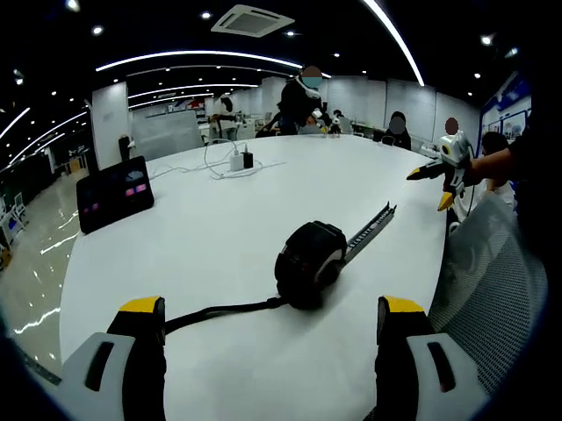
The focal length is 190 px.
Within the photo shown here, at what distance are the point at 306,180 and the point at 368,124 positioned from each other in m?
5.97

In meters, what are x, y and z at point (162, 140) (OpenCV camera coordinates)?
(-0.721, -0.464, 0.944)

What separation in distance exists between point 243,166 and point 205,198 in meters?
0.22

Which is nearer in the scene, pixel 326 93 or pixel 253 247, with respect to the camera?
pixel 253 247

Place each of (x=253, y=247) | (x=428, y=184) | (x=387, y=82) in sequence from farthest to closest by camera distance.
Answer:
1. (x=387, y=82)
2. (x=428, y=184)
3. (x=253, y=247)

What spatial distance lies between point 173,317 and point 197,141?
1.19 meters

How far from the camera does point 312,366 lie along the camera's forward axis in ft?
0.43

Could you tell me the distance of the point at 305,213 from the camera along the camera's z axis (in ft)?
1.23

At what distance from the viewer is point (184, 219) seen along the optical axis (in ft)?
1.14

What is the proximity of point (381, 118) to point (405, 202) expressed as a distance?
578.2 cm

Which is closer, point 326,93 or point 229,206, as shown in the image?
point 229,206

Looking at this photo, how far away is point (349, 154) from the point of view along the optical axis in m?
0.89

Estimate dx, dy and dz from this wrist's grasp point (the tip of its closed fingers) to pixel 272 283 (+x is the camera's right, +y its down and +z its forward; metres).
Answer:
(-0.009, 0.030, 0.110)

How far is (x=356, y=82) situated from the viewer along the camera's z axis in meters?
4.60

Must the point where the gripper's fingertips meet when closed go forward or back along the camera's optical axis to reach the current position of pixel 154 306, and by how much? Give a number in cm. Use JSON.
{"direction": "back", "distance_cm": 3.9}

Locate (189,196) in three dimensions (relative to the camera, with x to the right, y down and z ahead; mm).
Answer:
(-229, -48, 445)

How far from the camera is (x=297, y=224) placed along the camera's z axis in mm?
341

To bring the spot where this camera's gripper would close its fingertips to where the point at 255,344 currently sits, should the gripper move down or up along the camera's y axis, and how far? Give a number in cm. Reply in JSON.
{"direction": "down", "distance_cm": 7.3}

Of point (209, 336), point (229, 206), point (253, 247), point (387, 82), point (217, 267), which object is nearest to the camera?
point (209, 336)

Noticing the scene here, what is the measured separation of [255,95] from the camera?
19.491 feet

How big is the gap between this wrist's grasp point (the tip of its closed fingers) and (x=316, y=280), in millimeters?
64

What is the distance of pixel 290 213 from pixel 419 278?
0.894 feet

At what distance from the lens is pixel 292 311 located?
18.9cm

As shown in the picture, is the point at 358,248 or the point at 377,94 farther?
the point at 377,94

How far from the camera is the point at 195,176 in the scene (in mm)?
569

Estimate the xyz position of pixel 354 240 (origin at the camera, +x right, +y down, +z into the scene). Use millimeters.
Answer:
(126, 43, 283)
